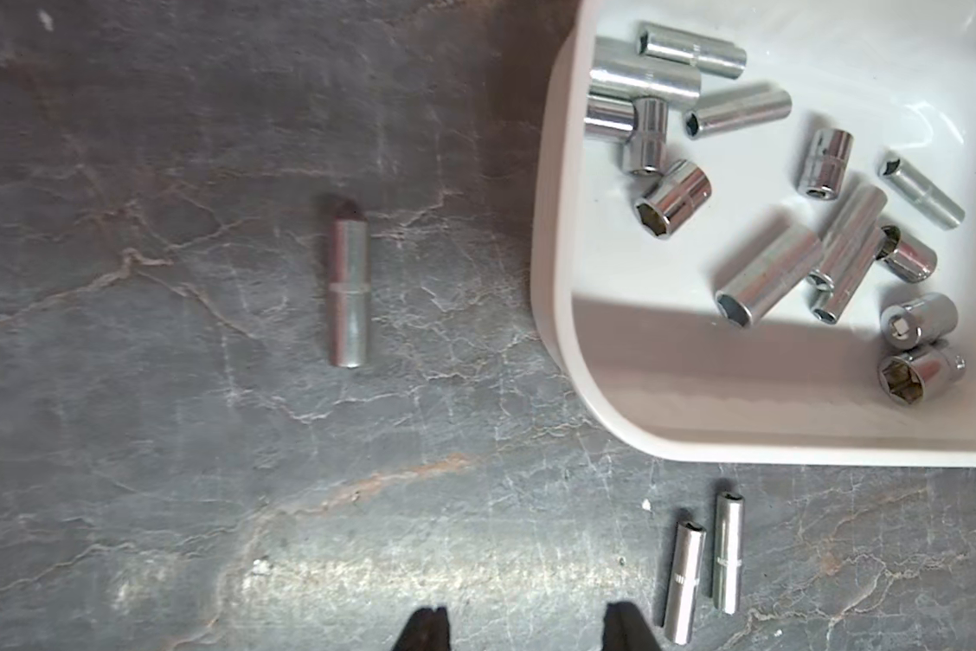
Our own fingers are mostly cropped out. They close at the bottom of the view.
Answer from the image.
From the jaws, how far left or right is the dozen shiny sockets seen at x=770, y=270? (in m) My estimate is 0.10 m to the right.
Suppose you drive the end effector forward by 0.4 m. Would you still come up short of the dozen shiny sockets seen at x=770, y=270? nope
